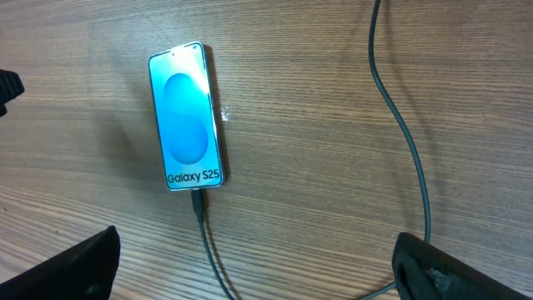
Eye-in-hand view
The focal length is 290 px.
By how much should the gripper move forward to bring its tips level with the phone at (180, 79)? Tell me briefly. Still 8.6 in.
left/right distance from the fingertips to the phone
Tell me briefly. I'd say 3.1 in to the left.
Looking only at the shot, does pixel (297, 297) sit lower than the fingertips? Yes.
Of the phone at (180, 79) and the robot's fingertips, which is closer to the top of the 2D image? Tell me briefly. The phone at (180, 79) is closer to the top edge than the robot's fingertips.
